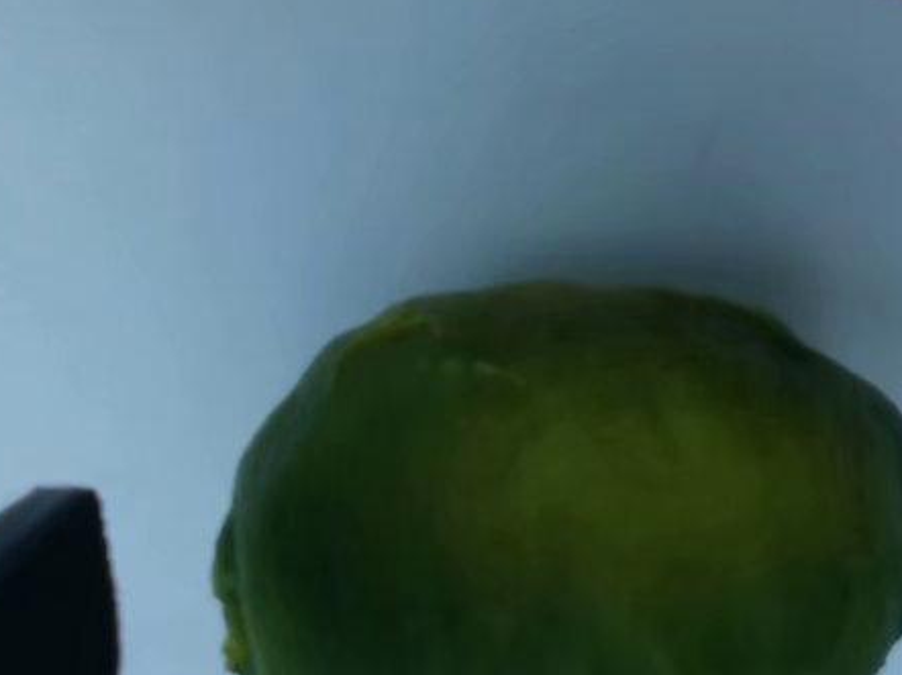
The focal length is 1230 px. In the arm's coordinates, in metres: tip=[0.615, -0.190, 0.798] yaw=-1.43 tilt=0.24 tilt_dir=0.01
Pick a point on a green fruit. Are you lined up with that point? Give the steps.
Green fruit: pixel (572, 502)
Where the gripper would land: (595, 492)
Gap right in the picture ≈ -0.002 m
Gap up in the picture ≈ -0.002 m
Picture right, in the arm's axes = (cos(yaw), sin(yaw)) = (cos(-1.43), sin(-1.43)) = (0.140, -0.990)
Picture up, in the arm's axes = (-sin(yaw), cos(yaw)) = (0.990, 0.140)
Move = gap right · picture right + gap up · picture up = -0.002 · (0.140, -0.990) + (-0.002) · (0.990, 0.140) = (-0.002, 0.002) m
Goal = tip + move = (0.615, -0.190) + (-0.002, 0.002) = (0.613, -0.188) m
Length of the move = √((-0.002)² + 0.002²) = 0.003 m
Lined up (within 0.02 m)? 0.003 < 0.02, so yes
